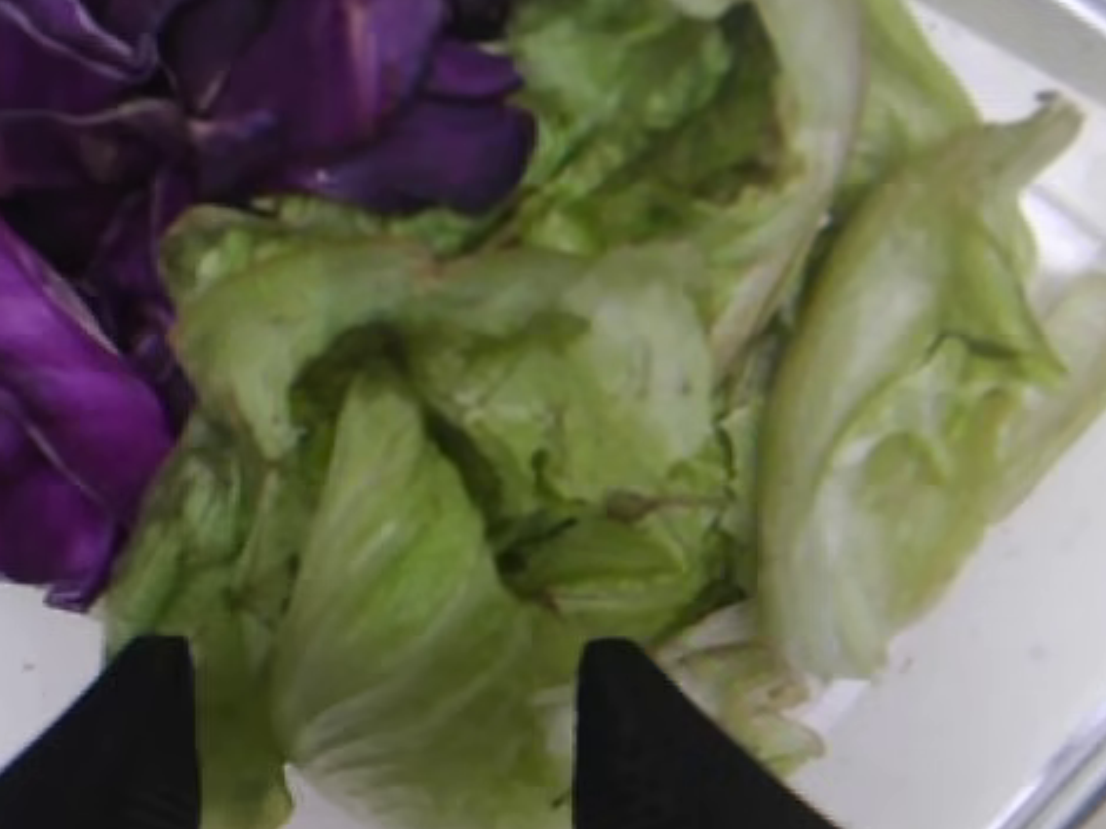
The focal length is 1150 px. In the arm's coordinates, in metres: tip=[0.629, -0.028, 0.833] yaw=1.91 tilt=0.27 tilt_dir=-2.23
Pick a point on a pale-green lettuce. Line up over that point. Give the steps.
Pale-green lettuce: pixel (429, 592)
Where the gripper would land: (390, 717)
Gap right in the picture ≈ 0.004 m
Gap up in the picture ≈ 0.014 m
Picture right, in the arm's axes = (cos(yaw), sin(yaw)) = (cos(1.91), sin(1.91)) = (-0.333, 0.943)
Picture up, in the arm's axes = (-sin(yaw), cos(yaw)) = (-0.943, -0.333)
Move = gap right × picture right + gap up × picture up = 0.004 × (-0.333, 0.943) + 0.014 × (-0.943, -0.333) = (-0.015, -0.001) m
Goal = tip + move = (0.629, -0.028) + (-0.015, -0.001) = (0.614, -0.029) m
Distance to move = √((-0.015)² + (-0.001)²) = 0.015 m
Lined up before the move (within 0.02 m)? 0.015 < 0.02, so yes
